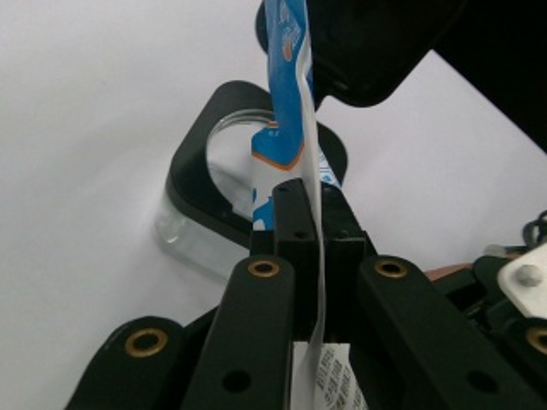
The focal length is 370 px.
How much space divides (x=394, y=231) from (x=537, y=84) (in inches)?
15.85

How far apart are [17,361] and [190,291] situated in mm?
87

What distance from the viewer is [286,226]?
8.8 centimetres

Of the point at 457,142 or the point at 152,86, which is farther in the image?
the point at 457,142

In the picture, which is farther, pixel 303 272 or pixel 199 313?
pixel 199 313

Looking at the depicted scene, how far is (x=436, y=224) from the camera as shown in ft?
1.01

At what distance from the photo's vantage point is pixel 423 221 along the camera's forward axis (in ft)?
0.99

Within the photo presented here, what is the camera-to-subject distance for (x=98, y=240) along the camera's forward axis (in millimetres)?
205

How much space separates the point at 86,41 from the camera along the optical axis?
0.25 metres

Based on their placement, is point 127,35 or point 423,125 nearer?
point 127,35

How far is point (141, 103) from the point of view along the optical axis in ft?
0.81

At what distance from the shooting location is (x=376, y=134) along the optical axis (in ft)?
1.05

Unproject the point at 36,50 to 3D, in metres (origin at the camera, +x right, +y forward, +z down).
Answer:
(-0.152, 0.234, -0.100)

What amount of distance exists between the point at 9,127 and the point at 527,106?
1.995 ft

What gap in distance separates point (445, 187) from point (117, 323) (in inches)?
11.07

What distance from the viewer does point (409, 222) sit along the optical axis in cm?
29.6

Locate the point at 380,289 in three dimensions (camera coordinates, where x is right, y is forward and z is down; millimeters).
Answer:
(20, 68, 15)

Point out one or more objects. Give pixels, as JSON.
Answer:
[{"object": "black-framed clear glass container", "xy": [199, 200]}]
